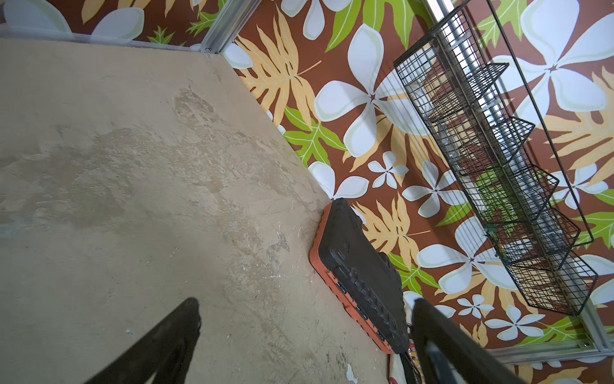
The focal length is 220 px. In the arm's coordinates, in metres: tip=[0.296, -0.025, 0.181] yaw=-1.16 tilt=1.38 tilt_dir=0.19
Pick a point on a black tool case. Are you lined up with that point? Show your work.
Black tool case: at (362, 266)
Where the gripper would land, going straight down: (139, 371)
Error right in the picture: about 0.292 m
Error up in the picture: about 0.178 m
Picture right, in the arm's axes = (cos(yaw), sin(yaw)) = (cos(-1.16), sin(-1.16)) = (0.399, -0.917)
Picture up, in the arm's axes = (-sin(yaw), cos(yaw)) = (0.917, 0.399)
Move = error right * picture right + error up * picture up = 0.292 * (0.399, -0.917) + 0.178 * (0.917, 0.399) = (0.280, -0.197) m
Goal = tip + move = (0.296, -0.025) + (0.280, -0.197) = (0.576, -0.222) m
Length of the move = sqrt(0.280^2 + (-0.197)^2) = 0.342 m
Lined up (within 0.02 m)? 0.342 >= 0.02, so no
